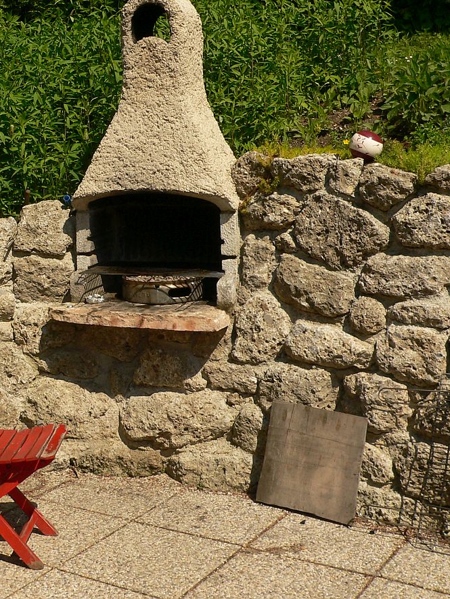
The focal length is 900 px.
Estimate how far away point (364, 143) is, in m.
3.718
